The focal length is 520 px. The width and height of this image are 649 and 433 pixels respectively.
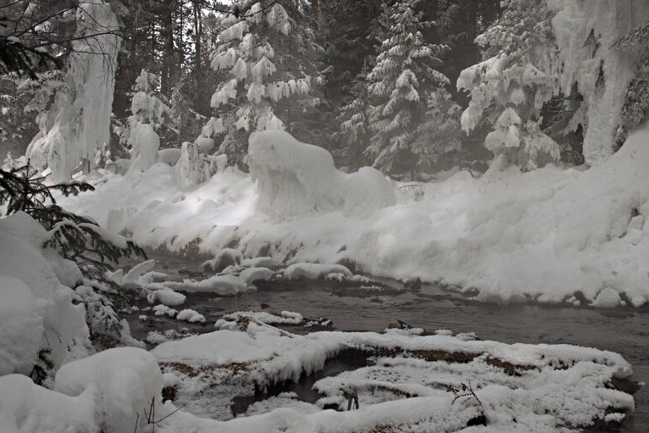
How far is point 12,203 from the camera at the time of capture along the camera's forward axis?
4904 millimetres

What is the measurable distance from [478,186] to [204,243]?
8.52 metres

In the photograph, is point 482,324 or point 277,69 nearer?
point 482,324

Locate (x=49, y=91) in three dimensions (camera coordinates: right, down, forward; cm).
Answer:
(-1143, -521, 2089)

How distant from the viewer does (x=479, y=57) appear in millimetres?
21619

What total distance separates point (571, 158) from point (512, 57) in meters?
3.34

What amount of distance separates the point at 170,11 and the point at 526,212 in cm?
2013

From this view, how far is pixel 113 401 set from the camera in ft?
9.45

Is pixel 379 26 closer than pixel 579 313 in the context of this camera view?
No

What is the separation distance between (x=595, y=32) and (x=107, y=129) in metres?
17.8

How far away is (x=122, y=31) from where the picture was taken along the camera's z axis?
147 inches

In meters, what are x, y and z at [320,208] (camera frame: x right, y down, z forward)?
(-0.15, -0.25, 16.55)

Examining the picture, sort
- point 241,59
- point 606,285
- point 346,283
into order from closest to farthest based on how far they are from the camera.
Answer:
1. point 606,285
2. point 346,283
3. point 241,59

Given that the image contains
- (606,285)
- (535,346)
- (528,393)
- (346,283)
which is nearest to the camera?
(528,393)

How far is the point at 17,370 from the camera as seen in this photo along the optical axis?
127 inches

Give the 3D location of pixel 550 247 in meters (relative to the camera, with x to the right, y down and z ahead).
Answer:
(4.79, 0.66, 11.47)

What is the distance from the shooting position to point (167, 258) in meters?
16.1

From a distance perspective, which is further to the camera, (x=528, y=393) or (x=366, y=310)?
(x=366, y=310)

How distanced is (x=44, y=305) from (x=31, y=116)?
28251 millimetres

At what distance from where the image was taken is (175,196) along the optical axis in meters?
19.8

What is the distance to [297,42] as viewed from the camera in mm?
20279

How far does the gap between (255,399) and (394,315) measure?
4554 millimetres

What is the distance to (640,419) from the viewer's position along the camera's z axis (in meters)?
5.09
